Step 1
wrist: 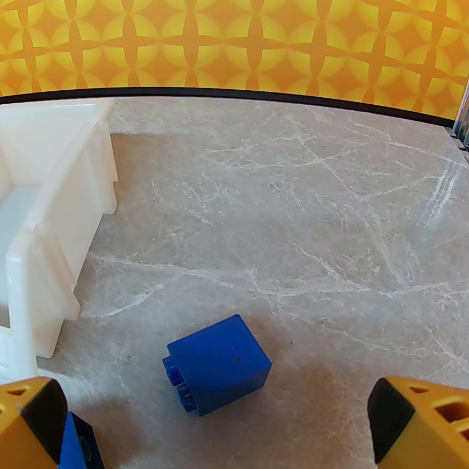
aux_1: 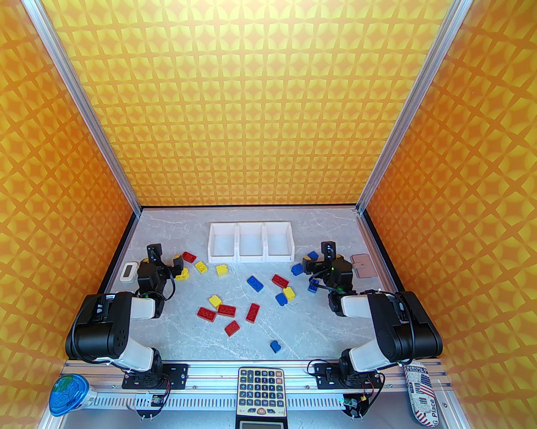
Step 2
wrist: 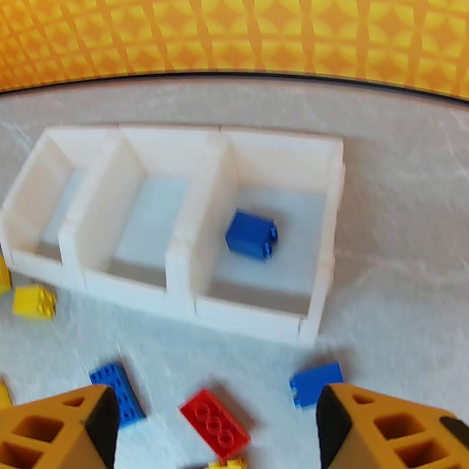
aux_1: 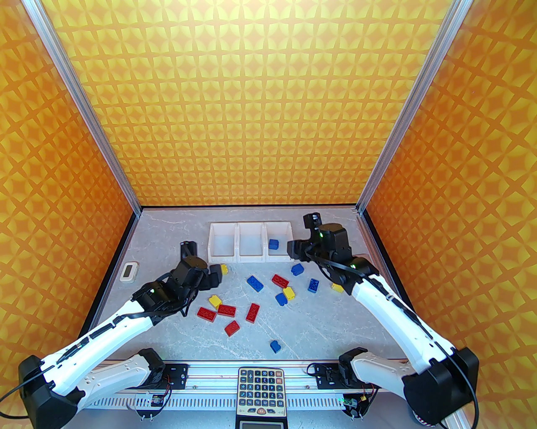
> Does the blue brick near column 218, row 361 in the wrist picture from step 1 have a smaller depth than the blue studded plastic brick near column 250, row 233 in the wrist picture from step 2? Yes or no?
Yes
